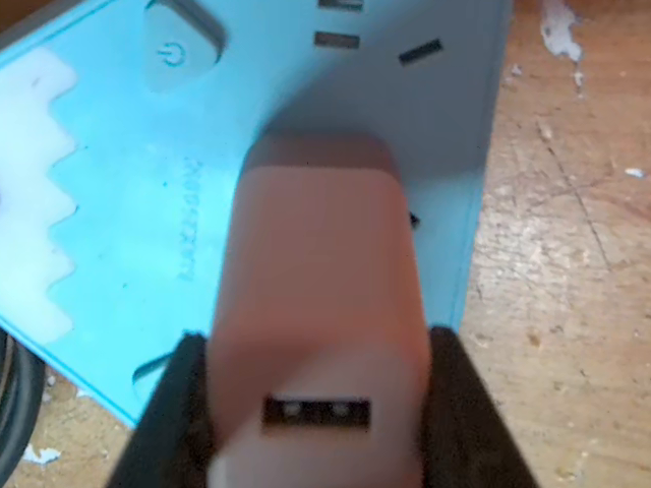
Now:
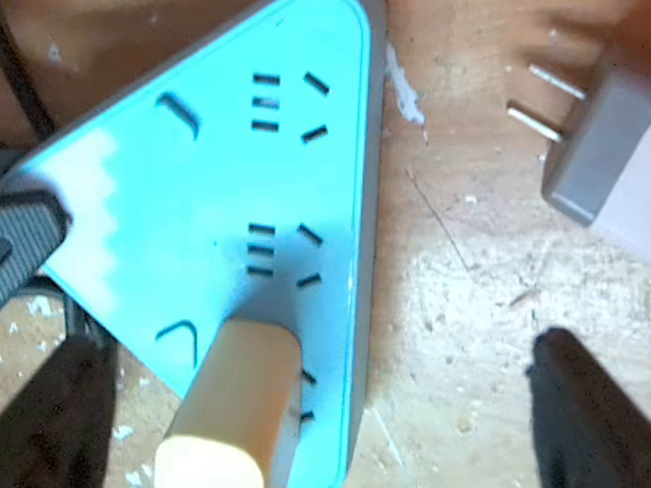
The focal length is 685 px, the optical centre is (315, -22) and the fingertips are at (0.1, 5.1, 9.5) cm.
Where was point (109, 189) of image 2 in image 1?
[62, 146]
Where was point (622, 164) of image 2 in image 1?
out of view
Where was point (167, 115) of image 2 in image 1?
[170, 21]
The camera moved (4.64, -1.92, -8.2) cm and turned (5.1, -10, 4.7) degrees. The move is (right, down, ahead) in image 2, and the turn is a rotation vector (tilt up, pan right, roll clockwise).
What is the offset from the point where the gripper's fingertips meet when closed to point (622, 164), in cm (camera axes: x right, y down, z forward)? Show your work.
Same point in image 1: out of view, so can't triangulate
Depth by eye ≈ 16.3 cm
Right of the camera ≈ 7.3 cm
Down from the camera ≈ 4.1 cm
From the fingertips = (right, down, depth) − fingertips = (7.3, 4.1, 16.3) − (0.1, 5.1, 9.5) = (7.2, -1.0, 6.8) cm
Would closing now pinch that exact spot? no
